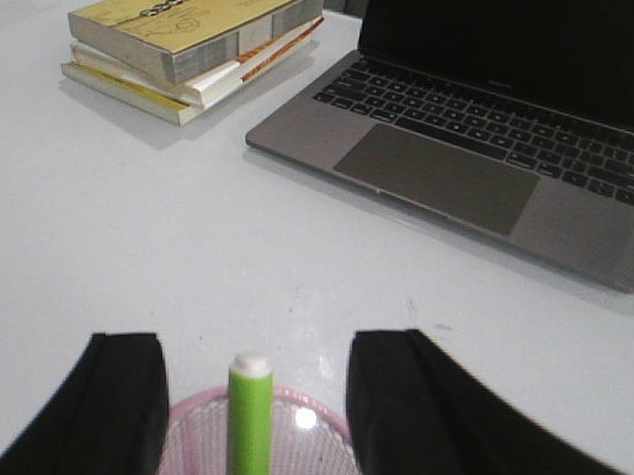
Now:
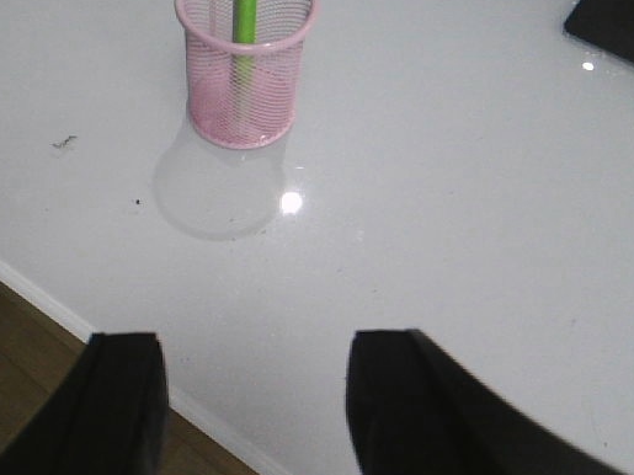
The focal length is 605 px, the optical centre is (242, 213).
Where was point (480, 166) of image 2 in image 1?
out of view
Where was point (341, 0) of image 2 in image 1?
hidden
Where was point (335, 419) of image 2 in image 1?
out of view
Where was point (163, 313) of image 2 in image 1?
out of view
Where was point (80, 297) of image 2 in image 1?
out of view
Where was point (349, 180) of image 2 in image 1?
out of view
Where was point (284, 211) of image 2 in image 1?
out of view
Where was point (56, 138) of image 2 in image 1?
out of view
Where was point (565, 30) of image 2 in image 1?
out of view
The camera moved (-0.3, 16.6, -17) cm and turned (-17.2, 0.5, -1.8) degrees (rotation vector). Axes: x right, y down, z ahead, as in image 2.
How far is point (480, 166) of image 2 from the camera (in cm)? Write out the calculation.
In image 1: out of view, so can't triangulate
Estimated depth ≈ 44.2 cm
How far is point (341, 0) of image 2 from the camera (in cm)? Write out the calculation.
In image 1: hidden, so can't triangulate
Estimated depth ≈ 53.2 cm
